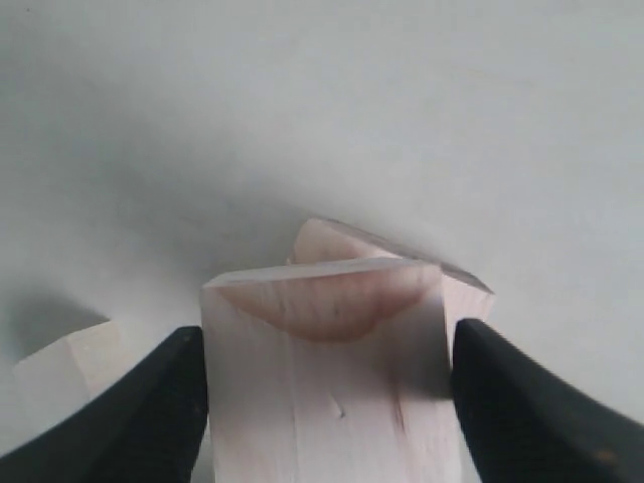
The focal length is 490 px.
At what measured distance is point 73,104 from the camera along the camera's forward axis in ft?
1.014

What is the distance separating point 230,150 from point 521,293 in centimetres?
17.8

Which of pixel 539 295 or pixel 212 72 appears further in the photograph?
pixel 212 72

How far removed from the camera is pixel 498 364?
3.73 inches

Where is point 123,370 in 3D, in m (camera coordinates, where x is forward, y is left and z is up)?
(0.289, 0.114, -0.086)

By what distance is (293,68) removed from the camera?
0.927 feet

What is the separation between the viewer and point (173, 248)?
0.296m

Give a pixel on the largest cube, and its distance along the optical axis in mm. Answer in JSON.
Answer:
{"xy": [327, 377], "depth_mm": 111}

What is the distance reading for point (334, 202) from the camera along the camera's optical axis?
278mm

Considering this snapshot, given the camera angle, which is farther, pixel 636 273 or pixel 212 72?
pixel 212 72

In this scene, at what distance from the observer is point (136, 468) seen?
0.272 feet

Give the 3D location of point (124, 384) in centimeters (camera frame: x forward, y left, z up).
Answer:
(9.1, 3.5, -2.9)

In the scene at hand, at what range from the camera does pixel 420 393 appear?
0.113 metres

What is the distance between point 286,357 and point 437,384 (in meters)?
0.035

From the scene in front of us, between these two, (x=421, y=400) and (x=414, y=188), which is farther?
(x=414, y=188)

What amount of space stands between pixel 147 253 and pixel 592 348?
249 millimetres

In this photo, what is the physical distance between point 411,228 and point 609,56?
13.0 centimetres

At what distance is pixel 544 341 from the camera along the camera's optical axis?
0.843 ft
